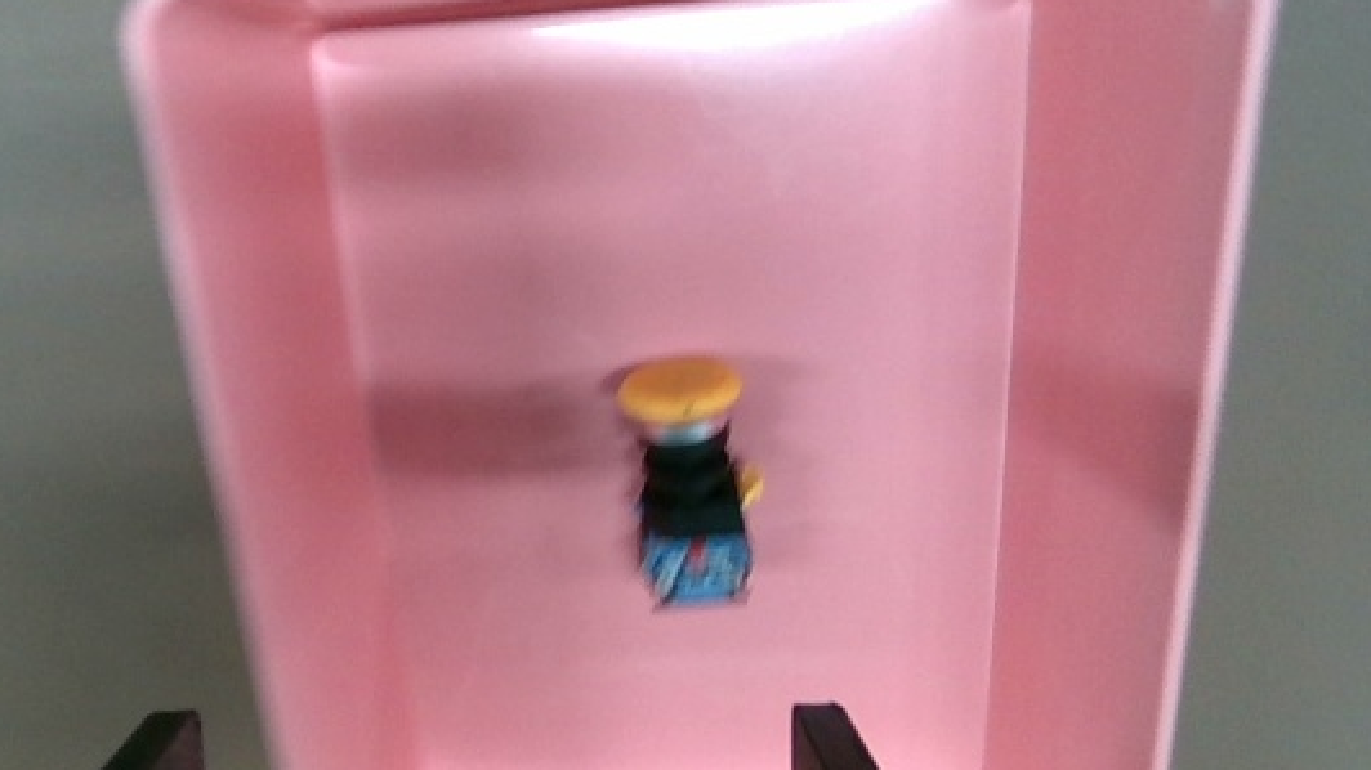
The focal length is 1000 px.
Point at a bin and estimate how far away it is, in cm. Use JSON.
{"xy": [228, 436], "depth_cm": 25.6}
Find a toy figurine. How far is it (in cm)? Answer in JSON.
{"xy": [689, 480], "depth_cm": 32.8}
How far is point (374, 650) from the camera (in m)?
0.354
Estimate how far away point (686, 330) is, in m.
0.338
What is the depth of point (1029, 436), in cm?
32.8
